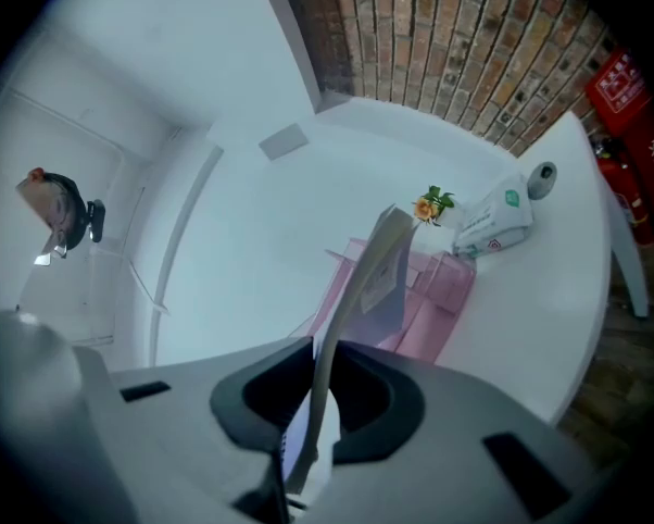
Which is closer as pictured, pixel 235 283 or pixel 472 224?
pixel 472 224

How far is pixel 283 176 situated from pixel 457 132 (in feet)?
2.630

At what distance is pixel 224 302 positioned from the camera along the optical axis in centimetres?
77.8

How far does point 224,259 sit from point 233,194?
1.232 ft

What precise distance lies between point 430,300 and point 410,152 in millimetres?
562

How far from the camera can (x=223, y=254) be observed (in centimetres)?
80.3

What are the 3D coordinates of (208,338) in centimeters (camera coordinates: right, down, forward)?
(-70.0, 45.0, 79.2)

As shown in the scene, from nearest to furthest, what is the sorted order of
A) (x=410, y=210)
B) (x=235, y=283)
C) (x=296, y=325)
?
(x=410, y=210) < (x=296, y=325) < (x=235, y=283)

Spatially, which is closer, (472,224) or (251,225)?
(472,224)

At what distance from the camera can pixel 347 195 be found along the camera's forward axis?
67.7 centimetres

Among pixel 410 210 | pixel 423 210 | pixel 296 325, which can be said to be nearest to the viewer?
pixel 423 210

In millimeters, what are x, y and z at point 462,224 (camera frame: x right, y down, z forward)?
(282, -79, 283)

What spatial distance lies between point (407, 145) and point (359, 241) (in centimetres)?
41.3

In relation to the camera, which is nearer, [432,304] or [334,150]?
[432,304]

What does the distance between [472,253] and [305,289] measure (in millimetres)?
581

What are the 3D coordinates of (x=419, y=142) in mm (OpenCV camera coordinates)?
(345, -444, 488)

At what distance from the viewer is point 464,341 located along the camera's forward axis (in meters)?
0.209

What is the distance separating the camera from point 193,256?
2.832 ft

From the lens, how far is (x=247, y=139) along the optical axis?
67.1cm

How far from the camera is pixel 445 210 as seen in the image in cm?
35.7

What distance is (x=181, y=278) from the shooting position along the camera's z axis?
34.61 inches

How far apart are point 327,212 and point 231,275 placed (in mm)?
574

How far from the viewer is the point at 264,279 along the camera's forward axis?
0.732 metres
